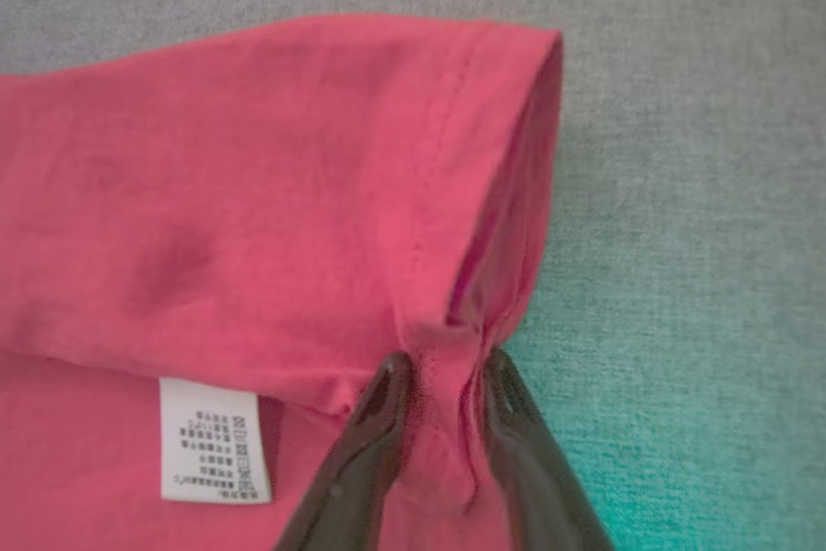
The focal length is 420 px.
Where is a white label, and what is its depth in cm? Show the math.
Location: (214, 440)
Edge pixels: (214, 387), (216, 503)
Size in the image = sqrt((216 - 214)^2 + (503 - 387)^2) = 116 px
Actual size ≈ 2.7 cm
Depth = focal length * actual size / size in the image = 420 * 2.7 / 116 = 9.8 cm
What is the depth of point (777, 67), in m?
0.099
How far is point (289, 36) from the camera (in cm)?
9.1
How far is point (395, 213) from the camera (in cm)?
9.1
